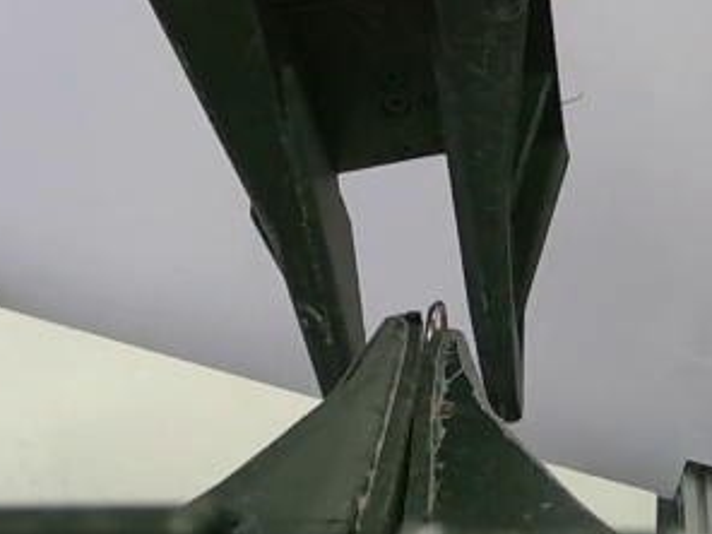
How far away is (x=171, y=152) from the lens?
86.4 cm

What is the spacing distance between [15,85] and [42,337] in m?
0.233

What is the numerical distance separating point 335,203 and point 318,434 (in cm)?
10.4

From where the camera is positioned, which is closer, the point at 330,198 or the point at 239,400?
the point at 330,198

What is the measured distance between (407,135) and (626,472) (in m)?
0.669

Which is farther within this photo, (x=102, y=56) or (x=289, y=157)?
(x=102, y=56)

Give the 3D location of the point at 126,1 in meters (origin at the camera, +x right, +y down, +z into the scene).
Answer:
(-0.197, -0.231, 0.837)

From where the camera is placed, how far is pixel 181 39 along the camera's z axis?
7.03 inches

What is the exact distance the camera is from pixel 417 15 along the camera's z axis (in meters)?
0.201

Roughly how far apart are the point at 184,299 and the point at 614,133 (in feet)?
1.388

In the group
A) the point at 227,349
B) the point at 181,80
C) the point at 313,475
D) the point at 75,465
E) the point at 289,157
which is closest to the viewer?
the point at 313,475

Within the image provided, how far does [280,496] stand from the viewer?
8.2cm

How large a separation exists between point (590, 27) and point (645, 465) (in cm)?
37.9

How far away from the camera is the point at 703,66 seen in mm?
701

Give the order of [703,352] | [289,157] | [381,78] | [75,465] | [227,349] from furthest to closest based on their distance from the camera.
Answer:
[227,349] → [703,352] → [75,465] → [381,78] → [289,157]

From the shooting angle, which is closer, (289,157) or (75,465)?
(289,157)

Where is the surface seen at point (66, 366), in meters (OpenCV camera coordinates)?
(-0.241, 0.083, 0.826)

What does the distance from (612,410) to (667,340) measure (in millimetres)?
80

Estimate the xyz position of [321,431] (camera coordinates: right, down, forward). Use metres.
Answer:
(-0.003, 0.017, 0.100)

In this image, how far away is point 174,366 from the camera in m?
0.851

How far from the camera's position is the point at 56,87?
34.76 inches

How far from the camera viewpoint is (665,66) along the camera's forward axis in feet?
2.331

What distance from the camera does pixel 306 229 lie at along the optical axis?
18.2cm
